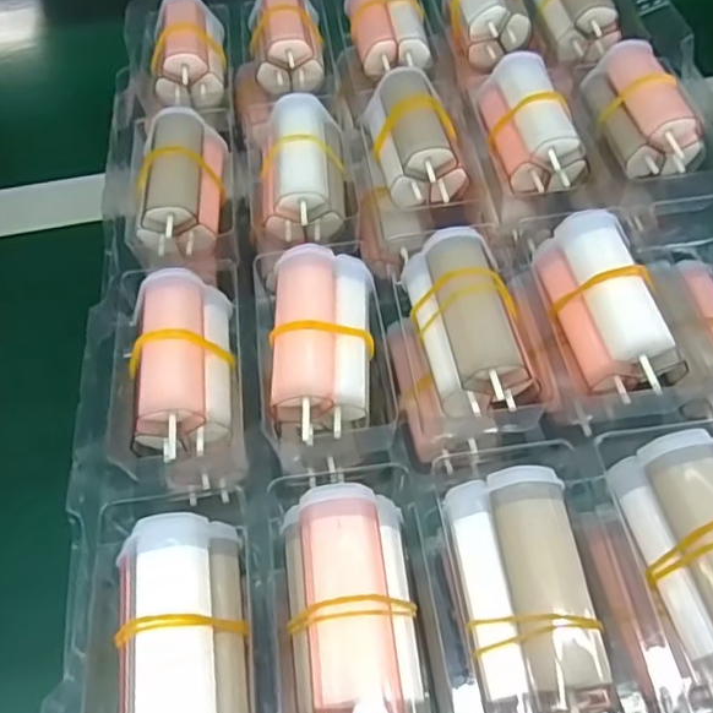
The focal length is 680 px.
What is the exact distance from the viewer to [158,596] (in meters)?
0.189

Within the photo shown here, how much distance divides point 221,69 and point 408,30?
97 millimetres

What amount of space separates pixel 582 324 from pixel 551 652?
11.9cm

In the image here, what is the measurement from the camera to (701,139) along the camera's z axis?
298 millimetres

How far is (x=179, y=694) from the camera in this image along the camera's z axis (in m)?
0.176

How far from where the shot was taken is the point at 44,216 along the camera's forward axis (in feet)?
1.387

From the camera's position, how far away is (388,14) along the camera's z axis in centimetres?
35.1

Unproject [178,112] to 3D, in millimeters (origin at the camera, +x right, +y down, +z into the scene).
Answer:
(-81, -111, 310)

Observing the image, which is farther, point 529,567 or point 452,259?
point 452,259

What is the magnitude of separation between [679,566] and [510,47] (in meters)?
0.270

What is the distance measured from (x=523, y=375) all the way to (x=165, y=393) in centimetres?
12.0

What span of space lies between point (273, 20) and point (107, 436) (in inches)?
9.23

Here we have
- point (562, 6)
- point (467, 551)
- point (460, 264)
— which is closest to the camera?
point (467, 551)

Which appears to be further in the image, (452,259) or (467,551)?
(452,259)

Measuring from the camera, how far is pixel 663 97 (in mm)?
297

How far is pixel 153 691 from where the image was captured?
17.6 cm

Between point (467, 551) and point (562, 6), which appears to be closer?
point (467, 551)

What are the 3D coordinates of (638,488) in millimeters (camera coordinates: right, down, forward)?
(87, 40, 209)

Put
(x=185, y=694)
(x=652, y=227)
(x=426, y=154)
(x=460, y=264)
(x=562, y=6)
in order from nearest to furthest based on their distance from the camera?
(x=185, y=694) < (x=460, y=264) < (x=426, y=154) < (x=652, y=227) < (x=562, y=6)

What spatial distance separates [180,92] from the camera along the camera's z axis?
1.143 feet

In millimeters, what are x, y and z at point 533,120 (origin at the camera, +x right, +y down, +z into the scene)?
(75, -100, 294)

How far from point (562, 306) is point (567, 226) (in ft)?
0.101

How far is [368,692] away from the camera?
6.92 inches
